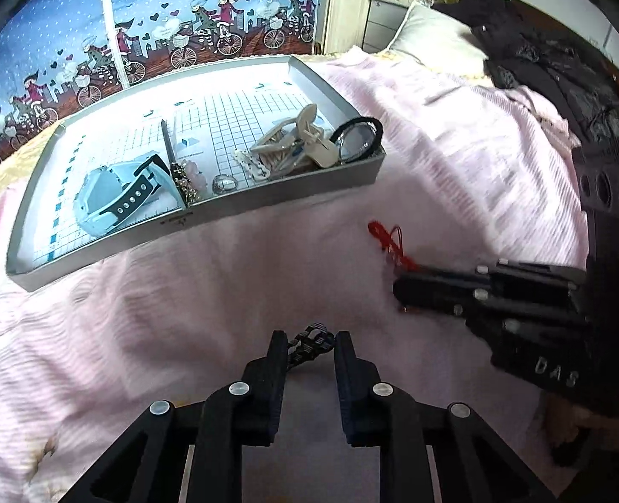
Question: Report the depth value at the light blue watch at (111, 198). Tell me briefly.
Answer: It's 5.5 inches away.

Question: So which is further, the pink bedspread at (179, 304) or the grey tray at (264, 198)? Tell me briefly.
Answer: The grey tray is further.

Question: From the camera's point of view, which is nearer: the point at (94, 318) or the point at (363, 458)? Tell me briefly.
Answer: Closer: the point at (363, 458)

